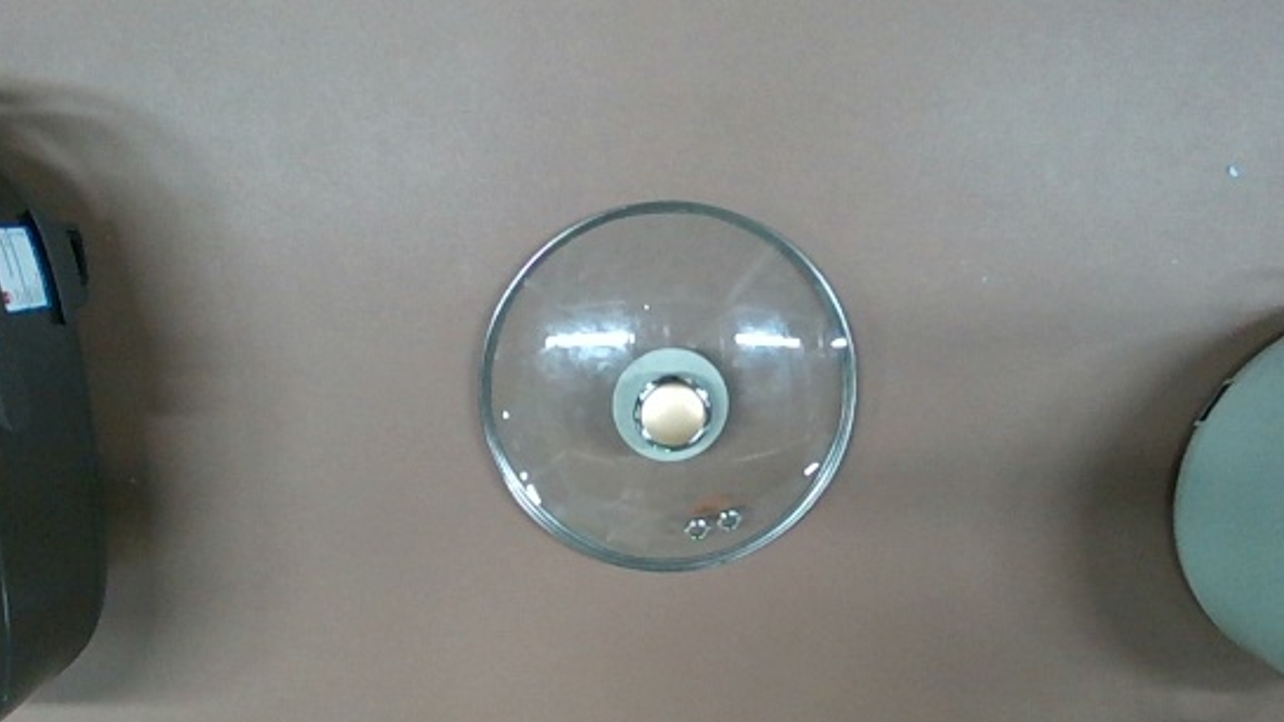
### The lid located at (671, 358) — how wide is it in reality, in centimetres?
Maybe 24.0 cm.

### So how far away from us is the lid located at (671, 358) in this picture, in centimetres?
The depth is 55.2 cm.

